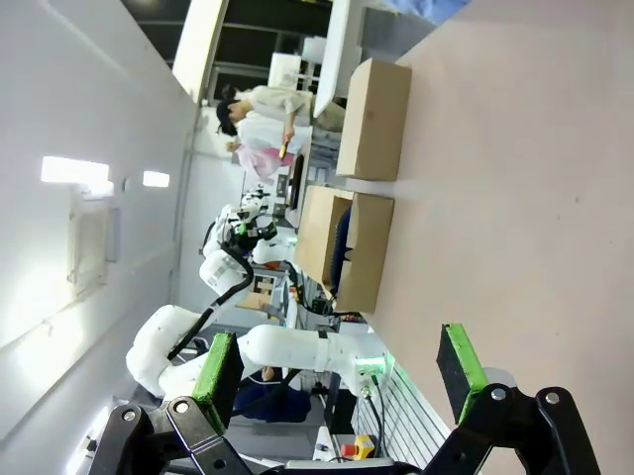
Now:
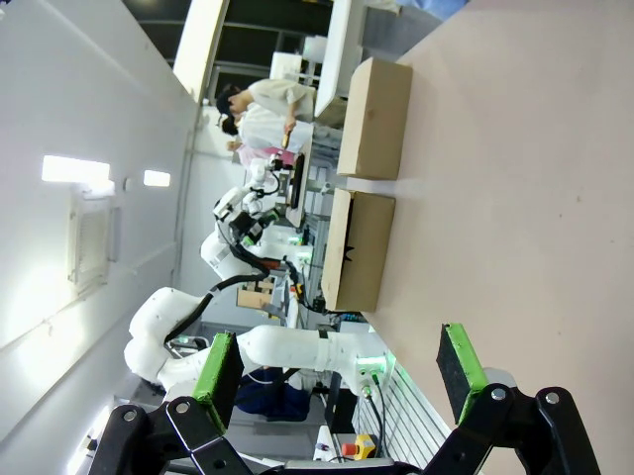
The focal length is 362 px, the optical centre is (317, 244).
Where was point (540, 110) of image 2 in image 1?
[538, 111]
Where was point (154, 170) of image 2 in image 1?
[153, 171]
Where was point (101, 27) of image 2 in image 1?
[100, 27]
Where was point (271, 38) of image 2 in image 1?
[271, 38]
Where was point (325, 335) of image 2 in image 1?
[324, 336]
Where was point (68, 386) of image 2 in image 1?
[68, 387]
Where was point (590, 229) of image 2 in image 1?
[589, 229]
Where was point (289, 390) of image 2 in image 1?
[289, 391]
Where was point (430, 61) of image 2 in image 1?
[429, 63]
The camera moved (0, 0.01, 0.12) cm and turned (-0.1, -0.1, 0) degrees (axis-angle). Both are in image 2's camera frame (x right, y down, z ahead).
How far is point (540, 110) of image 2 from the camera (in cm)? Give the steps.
Match in image 1: (538, 111)
Lens distortion: too large to triangulate
Estimated depth ≈ 30.8 cm
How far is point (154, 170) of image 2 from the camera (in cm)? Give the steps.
Match in image 1: (153, 171)
Lens distortion: too large to triangulate
Estimated depth ≈ 425.0 cm
